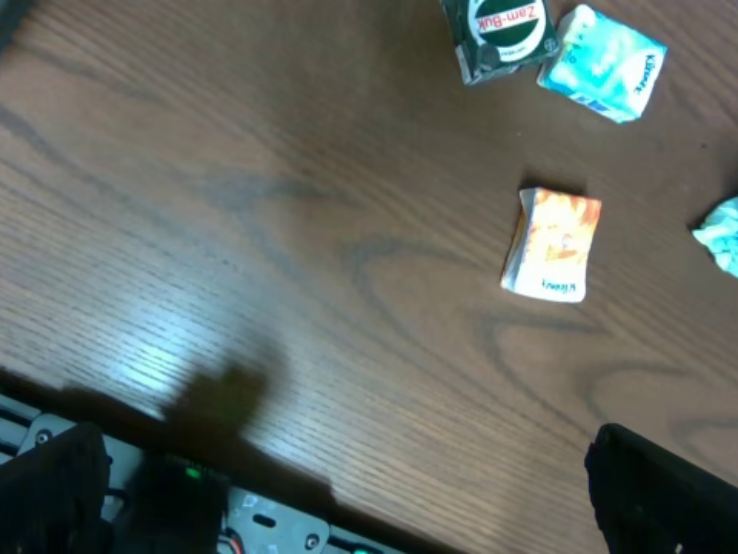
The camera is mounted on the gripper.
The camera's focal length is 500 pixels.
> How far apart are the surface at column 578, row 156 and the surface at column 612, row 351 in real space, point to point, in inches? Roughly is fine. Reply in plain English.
The distance of the surface at column 578, row 156 from the surface at column 612, row 351 is about 6 in.
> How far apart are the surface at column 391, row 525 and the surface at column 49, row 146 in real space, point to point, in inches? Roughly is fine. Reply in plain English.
The distance of the surface at column 391, row 525 from the surface at column 49, row 146 is about 14 in.
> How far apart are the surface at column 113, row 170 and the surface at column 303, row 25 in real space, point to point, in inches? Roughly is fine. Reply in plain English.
The distance of the surface at column 113, row 170 from the surface at column 303, row 25 is about 6 in.
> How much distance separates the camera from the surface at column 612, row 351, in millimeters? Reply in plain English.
The surface at column 612, row 351 sits 399 mm from the camera.
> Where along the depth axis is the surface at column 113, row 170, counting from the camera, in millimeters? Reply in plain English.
The distance between the lens and the surface at column 113, row 170 is 310 mm.
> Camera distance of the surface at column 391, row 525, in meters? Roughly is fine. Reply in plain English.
The distance from the camera to the surface at column 391, row 525 is 0.37 m.
